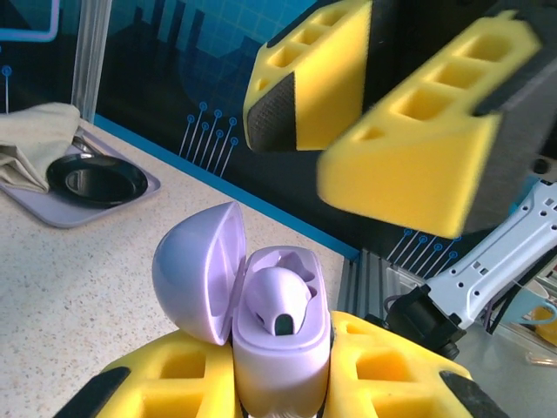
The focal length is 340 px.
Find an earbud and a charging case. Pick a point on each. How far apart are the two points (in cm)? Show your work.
Earbud: at (277, 300), depth ≈ 6.6 cm
Charging case: at (280, 361), depth ≈ 6.1 cm
Difference in the image plane ≈ 1.0 cm
Depth difference = 6.6 - 6.1 = 0.5 cm
Straight-line distance = √(difference in the image plane² + depth difference²) = √(1.0² + 0.5²) = 1.1 cm
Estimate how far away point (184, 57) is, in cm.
70.2
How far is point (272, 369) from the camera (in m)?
0.06
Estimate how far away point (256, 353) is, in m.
0.06
